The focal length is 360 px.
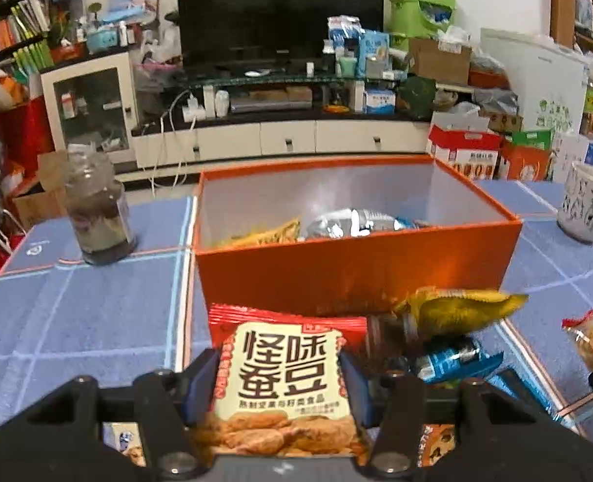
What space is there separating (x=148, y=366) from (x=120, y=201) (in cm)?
21.7

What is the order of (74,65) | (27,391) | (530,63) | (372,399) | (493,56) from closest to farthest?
(372,399) < (27,391) < (74,65) < (530,63) < (493,56)

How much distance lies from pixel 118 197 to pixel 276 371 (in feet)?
1.174

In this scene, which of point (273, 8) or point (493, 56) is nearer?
point (273, 8)

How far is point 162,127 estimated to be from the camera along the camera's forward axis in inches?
57.83

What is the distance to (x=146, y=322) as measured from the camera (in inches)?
13.08

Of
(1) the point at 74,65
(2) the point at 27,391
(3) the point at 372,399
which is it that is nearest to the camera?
(3) the point at 372,399

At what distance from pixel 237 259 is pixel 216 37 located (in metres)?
1.711

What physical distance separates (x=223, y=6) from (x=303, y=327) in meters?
1.824

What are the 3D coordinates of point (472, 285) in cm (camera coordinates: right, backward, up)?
(16.8, -31.8, -4.0)

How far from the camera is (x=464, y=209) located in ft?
1.243

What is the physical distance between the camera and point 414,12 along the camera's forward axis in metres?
1.600

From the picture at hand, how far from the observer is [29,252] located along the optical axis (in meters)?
0.447

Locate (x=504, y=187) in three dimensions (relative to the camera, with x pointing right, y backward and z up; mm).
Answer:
(407, -625, 111)

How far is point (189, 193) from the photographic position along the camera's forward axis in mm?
1549

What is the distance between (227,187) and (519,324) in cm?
34.7

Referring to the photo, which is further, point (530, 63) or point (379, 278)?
point (530, 63)

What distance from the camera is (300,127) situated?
5.043 ft

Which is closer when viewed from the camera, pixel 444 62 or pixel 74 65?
pixel 74 65

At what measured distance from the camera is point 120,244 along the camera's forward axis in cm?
41.7

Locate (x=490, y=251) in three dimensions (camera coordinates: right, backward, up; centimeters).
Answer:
(17.6, -29.8, -0.7)

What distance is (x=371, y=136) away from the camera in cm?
159.5

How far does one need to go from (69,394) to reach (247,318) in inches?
3.55
